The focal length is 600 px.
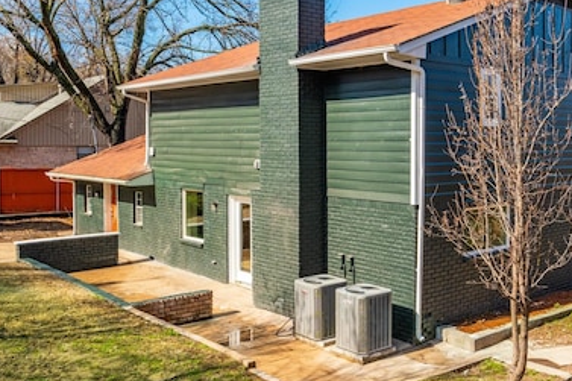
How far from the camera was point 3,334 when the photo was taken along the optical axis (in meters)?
9.18

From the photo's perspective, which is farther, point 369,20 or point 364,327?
point 369,20

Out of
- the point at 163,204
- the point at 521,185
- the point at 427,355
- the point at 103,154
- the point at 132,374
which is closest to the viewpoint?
the point at 521,185

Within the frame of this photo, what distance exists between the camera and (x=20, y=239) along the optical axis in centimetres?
2069

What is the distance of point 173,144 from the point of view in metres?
15.8

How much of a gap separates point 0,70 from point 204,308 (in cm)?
4192

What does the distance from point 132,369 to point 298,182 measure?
4339mm

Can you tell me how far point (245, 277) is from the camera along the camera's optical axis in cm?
1359

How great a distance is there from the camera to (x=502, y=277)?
665 cm

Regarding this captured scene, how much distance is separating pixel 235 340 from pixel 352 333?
1.99m

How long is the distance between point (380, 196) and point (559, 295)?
15.7 ft

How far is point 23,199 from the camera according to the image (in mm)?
27229

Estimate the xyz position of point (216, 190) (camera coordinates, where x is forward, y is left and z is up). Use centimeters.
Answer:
(1410, 156, 2)

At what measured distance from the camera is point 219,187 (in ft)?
45.9

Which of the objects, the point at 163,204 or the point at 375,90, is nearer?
the point at 375,90

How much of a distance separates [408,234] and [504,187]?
3058 millimetres

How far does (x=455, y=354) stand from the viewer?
9.02 meters

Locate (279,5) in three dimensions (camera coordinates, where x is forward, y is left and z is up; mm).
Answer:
(11069, 103, 3454)

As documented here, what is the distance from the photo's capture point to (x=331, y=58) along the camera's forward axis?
31.8 ft

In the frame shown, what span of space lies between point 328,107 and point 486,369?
528 cm

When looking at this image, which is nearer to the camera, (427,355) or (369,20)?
(427,355)

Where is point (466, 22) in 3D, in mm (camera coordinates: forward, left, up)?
(9545, -3007, 2809)

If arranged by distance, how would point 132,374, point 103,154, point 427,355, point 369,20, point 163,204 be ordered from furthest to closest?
point 103,154
point 163,204
point 369,20
point 427,355
point 132,374
